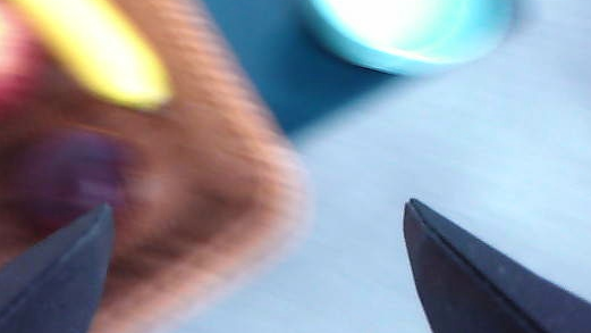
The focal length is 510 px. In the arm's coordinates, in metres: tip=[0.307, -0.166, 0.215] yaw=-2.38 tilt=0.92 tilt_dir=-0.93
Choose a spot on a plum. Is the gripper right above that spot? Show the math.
Plum: at (72, 177)
Spot straight below the gripper: (211, 328)
Gap right in the picture ~ -0.071 m
Gap up in the picture ~ 0.053 m
Picture right, in the arm's axes = (cos(yaw), sin(yaw)) = (cos(-2.38), sin(-2.38)) = (-0.724, -0.690)
Picture up, in the arm's axes = (-sin(yaw), cos(yaw)) = (0.690, -0.724)
Move = gap right * picture right + gap up * picture up = -0.071 * (-0.724, -0.690) + 0.053 * (0.690, -0.724) = (0.088, 0.011) m
Target = tip + move = (0.307, -0.166) + (0.088, 0.011) = (0.395, -0.155) m
Distance to move = sqrt(0.088**2 + 0.011**2) = 0.089 m
Lined up (within 0.02 m)? 0.089 >= 0.02, so no
